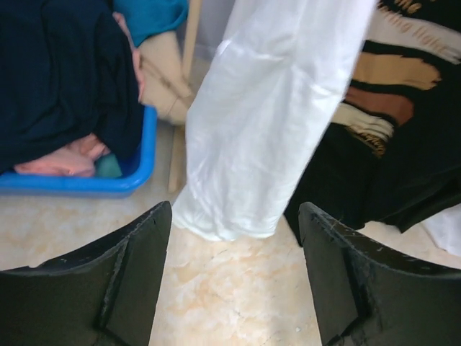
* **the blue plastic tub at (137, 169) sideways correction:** Left: 12.9 cm
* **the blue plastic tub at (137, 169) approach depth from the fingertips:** 15.8 cm
